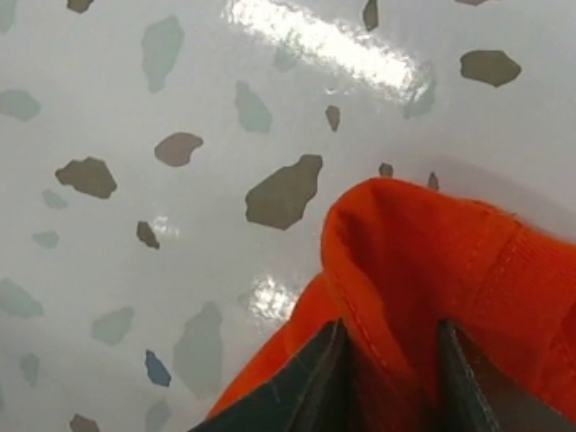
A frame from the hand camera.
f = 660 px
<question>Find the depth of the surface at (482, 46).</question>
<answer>Around 151 millimetres.</answer>
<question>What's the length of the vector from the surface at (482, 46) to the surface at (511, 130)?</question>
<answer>Around 21 millimetres.</answer>
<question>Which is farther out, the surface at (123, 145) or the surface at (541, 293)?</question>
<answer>The surface at (123, 145).</answer>
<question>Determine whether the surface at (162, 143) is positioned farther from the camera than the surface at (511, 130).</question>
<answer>Yep.</answer>
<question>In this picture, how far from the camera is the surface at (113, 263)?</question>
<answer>Around 194 millimetres.</answer>
